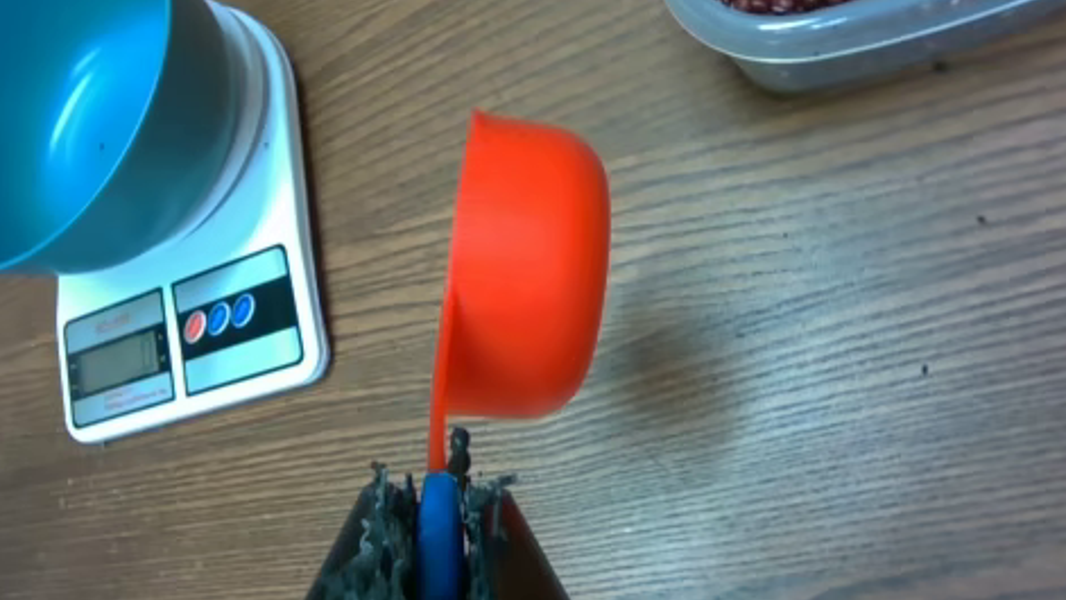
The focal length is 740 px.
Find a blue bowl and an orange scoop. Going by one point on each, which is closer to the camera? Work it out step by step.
Blue bowl: pixel (66, 134), depth ≈ 38.2 cm
Orange scoop: pixel (535, 211), depth ≈ 13.3 cm
Compare the depths: 13.3 < 38.2
Closer: orange scoop
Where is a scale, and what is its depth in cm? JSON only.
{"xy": [191, 327], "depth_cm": 34.5}
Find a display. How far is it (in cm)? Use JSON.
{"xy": [121, 361], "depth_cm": 35.9}
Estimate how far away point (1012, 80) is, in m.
0.25
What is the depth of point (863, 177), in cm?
26.0
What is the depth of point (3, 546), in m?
0.38
